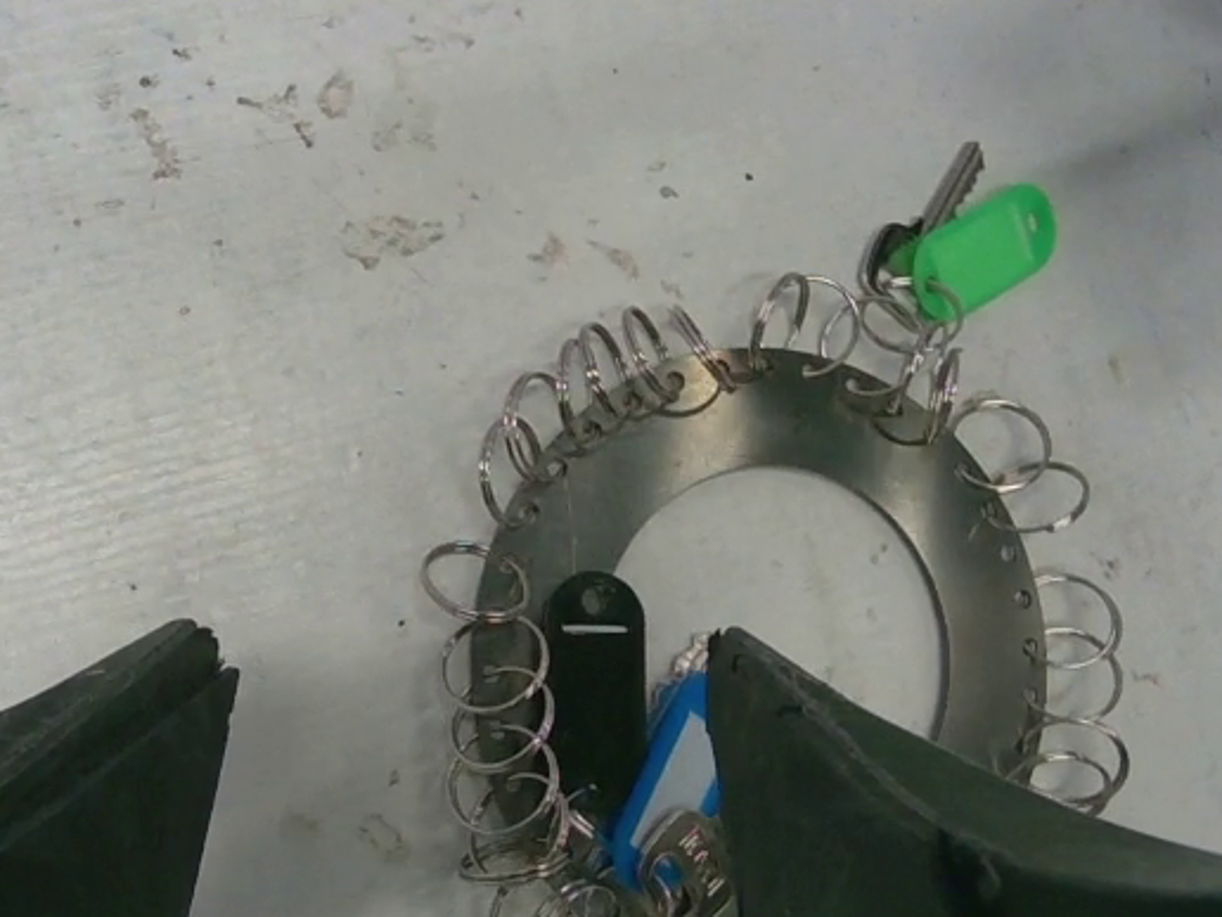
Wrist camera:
| required jaw opening for the black-headed key near (597,664) (mm) | 19 |
| true length of the black-headed key near (597,664) (mm) | 50 |
| real distance the black-headed key near (597,664) to the blue-headed key near (666,780) (mm) | 28 |
| the black-headed key near (597,664) z-depth (mm) | 213 |
